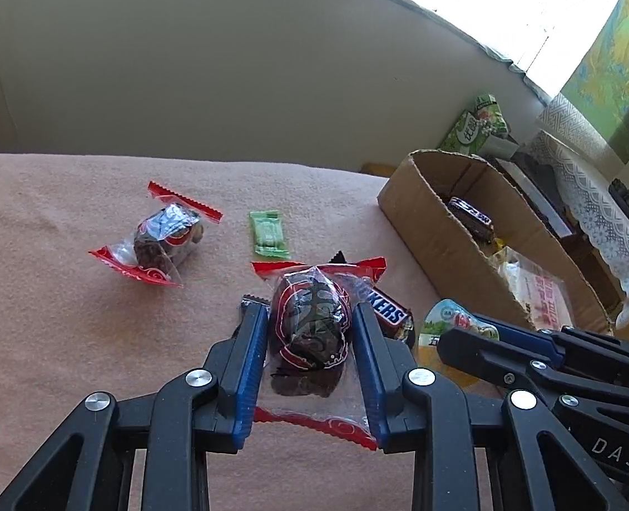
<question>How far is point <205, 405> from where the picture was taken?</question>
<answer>7.6 cm.</answer>
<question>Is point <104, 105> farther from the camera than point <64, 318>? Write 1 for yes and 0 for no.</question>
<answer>1</answer>
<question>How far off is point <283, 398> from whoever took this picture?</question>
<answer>11.1 cm.</answer>
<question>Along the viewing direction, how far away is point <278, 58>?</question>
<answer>57.0 cm.</answer>
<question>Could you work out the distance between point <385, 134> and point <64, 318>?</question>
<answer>82.9 cm.</answer>
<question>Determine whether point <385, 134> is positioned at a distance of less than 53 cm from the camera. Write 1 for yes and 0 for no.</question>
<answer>0</answer>
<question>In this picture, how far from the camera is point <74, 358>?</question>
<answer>14.3 cm.</answer>
